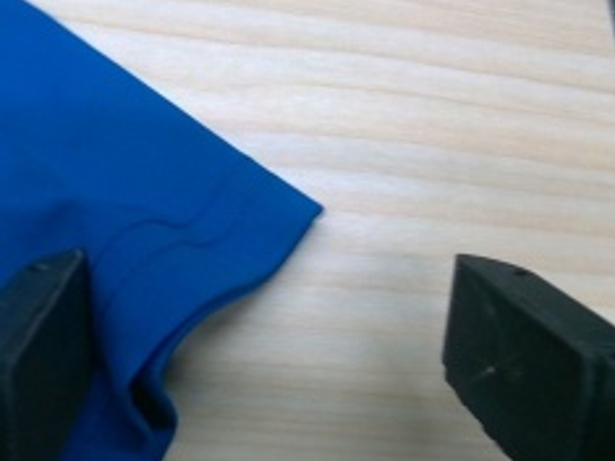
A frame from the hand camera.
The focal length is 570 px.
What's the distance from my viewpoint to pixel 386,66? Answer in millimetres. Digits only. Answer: 165
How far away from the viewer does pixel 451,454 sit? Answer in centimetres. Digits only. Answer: 13.7
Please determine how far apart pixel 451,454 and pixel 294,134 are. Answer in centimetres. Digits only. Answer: 8.7
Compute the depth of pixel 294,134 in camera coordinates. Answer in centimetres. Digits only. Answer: 15.1
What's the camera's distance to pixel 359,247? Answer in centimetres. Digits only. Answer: 14.6
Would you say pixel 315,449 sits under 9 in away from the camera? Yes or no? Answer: yes
